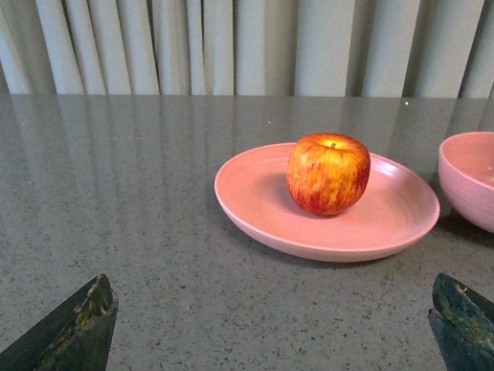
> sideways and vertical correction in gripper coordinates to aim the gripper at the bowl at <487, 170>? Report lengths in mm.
right by 251 millimeters and down by 97 millimeters
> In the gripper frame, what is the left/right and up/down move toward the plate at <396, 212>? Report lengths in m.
right by 0.138 meters and down by 0.110 meters
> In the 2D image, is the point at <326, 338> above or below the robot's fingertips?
below
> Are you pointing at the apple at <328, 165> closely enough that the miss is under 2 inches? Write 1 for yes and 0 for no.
0
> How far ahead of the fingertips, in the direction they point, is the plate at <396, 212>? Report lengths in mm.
about 209 millimeters
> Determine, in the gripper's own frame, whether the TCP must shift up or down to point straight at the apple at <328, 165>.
down
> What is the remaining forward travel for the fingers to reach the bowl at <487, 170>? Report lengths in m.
about 0.268 meters
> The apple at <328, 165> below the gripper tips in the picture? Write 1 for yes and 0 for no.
0
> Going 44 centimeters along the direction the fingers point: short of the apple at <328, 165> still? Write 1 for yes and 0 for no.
0
